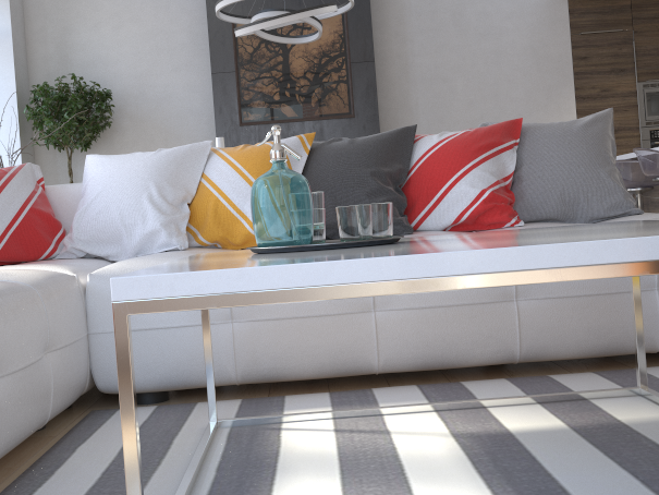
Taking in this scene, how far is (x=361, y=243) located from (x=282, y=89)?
7062 millimetres

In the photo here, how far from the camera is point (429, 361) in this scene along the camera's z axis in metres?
2.81

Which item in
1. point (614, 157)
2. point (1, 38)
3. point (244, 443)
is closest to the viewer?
point (244, 443)

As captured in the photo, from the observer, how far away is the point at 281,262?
55.5 inches

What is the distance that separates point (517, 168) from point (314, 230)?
1.64 meters

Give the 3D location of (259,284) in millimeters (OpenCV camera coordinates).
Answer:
(-95, 50, 1318)

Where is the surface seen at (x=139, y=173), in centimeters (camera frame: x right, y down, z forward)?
(-68, -26, 344)

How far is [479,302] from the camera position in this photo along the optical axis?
2.79 metres

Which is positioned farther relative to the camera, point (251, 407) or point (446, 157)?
point (446, 157)

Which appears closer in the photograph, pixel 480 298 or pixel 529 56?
pixel 480 298

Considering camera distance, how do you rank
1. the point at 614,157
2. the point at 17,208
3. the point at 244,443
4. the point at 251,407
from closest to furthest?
the point at 244,443 < the point at 251,407 < the point at 17,208 < the point at 614,157

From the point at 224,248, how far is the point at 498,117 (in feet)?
20.4

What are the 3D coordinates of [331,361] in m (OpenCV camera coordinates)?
(0.01, 0.33, 2.79)

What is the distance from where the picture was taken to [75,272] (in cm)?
283

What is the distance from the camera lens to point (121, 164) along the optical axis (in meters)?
3.51

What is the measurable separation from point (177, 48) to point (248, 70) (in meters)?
0.82

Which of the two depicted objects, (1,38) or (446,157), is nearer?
(446,157)

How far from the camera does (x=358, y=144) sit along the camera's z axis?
11.5 ft

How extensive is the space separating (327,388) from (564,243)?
168 centimetres

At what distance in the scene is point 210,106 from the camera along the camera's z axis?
9100 mm

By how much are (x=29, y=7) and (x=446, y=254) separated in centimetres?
858

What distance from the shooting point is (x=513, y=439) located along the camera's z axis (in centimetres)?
205

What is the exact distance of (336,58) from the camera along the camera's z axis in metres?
8.78
